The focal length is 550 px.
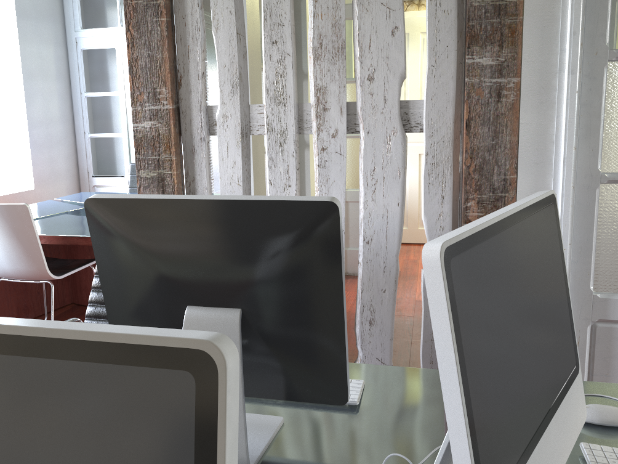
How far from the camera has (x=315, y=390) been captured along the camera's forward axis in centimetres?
106

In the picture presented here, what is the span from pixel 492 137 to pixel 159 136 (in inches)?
49.6

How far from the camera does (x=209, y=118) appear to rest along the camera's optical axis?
2.15 metres

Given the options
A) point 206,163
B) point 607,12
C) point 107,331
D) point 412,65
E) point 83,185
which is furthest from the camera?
point 83,185

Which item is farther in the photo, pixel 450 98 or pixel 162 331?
pixel 450 98

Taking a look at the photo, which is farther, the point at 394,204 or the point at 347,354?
the point at 394,204

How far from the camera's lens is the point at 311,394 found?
1063 millimetres

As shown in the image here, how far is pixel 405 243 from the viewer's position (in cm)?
562

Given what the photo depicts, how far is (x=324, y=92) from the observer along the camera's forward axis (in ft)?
6.58

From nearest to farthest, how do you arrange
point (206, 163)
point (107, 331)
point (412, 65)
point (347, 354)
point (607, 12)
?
point (107, 331)
point (347, 354)
point (607, 12)
point (206, 163)
point (412, 65)

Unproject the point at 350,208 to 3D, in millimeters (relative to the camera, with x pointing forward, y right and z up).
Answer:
(4483, 342, 194)

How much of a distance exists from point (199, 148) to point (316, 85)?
0.54 m

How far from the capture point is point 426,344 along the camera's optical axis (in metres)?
2.13

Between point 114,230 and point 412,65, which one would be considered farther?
point 412,65

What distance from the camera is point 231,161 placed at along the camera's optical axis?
2149mm

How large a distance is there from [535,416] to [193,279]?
598mm

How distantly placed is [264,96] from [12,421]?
1802 millimetres

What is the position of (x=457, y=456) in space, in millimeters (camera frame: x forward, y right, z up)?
(620, 165, -248)

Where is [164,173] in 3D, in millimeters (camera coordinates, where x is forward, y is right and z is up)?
(2176, -578, 235)

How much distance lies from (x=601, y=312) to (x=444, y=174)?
742mm

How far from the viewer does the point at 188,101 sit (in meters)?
2.13

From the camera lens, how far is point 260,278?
969 millimetres

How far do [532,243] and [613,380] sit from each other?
1507 mm
